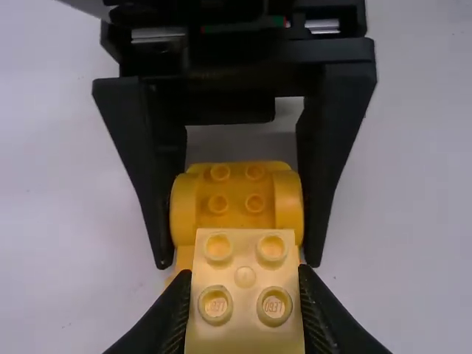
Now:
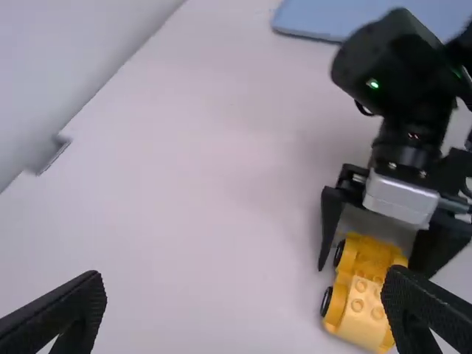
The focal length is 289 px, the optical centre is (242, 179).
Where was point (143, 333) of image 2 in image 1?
out of view
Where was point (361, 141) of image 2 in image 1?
hidden
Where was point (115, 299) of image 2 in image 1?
out of view
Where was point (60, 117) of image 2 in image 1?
out of view
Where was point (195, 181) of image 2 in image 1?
out of view
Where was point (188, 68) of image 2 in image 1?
out of view
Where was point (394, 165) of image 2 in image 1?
moved
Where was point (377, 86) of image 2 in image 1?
moved
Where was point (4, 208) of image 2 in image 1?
out of view
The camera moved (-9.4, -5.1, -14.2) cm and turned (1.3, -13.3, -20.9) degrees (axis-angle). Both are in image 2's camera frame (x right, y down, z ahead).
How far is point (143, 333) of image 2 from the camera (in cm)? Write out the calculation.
Match in image 1: out of view, so can't triangulate
Estimated depth ≈ 26.4 cm
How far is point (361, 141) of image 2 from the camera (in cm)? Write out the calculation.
Match in image 1: hidden, so can't triangulate
Estimated depth ≈ 36.6 cm
